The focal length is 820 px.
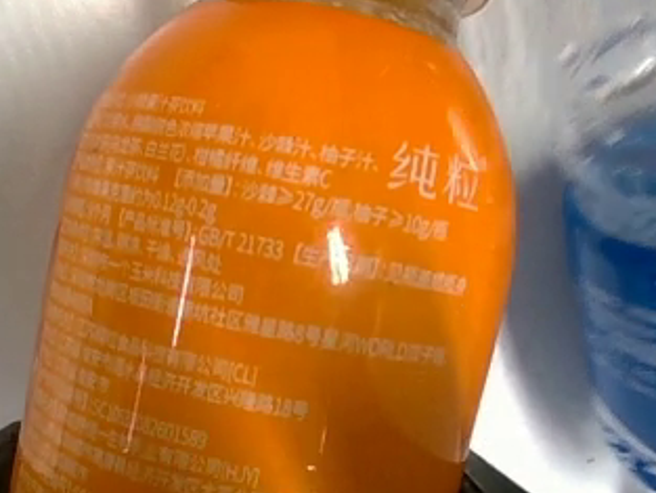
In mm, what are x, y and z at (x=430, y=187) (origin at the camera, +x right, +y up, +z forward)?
(12, 6, 97)

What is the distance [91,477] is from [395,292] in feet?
0.134

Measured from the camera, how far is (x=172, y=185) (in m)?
0.093

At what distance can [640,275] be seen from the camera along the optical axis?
14.0 centimetres

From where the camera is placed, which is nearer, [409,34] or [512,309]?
[409,34]

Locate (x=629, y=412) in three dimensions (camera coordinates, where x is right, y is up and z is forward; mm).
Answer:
(58, -32, 160)

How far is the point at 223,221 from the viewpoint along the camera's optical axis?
91 millimetres

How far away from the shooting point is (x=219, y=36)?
9.9cm

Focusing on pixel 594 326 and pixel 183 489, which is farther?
pixel 594 326

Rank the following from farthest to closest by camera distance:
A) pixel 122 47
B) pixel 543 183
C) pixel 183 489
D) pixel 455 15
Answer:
pixel 543 183 > pixel 122 47 > pixel 455 15 > pixel 183 489

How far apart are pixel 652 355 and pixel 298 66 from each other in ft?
0.288

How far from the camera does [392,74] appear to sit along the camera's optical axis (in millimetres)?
99

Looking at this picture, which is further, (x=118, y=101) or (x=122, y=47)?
(x=122, y=47)

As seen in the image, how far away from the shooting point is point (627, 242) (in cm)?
14.1

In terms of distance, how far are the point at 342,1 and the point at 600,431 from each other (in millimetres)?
142

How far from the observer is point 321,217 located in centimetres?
9.1

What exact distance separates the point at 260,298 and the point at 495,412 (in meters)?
0.117

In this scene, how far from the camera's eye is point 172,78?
0.320 ft

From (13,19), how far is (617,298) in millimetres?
112

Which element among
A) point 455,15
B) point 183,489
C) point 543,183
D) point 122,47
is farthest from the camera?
point 543,183

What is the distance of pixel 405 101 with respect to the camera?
3.85 inches

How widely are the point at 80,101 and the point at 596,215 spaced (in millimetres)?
91

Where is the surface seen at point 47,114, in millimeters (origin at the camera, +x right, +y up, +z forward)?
(-49, 23, 142)
